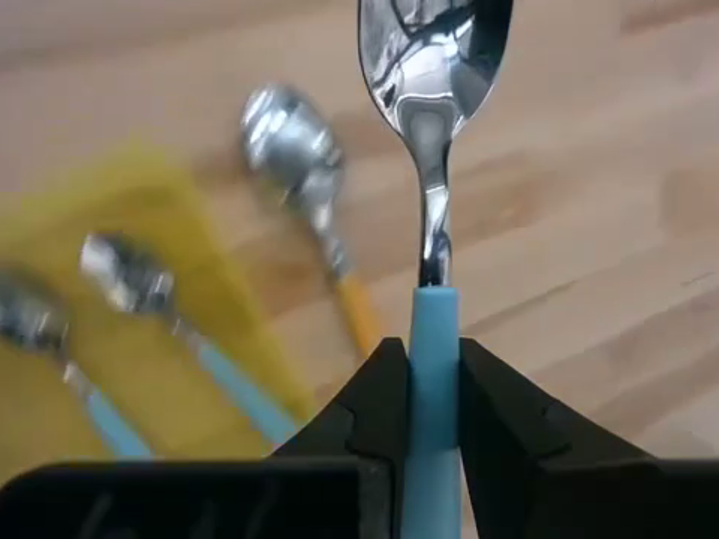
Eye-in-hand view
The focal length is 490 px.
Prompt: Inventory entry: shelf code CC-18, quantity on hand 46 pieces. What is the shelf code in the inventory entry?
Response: CC-18

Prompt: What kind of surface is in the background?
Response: It is a light-coloured wooden surface.

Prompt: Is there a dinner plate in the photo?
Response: No, there is no dinner plate in view.

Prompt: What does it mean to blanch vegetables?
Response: Boil briefly, then cool in ice water

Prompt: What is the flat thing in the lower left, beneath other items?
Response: It is a flat yellow sheet, perhaps a cloth or mat.

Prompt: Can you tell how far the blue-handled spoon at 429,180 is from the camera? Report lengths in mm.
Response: Looks like 89 millimeters.

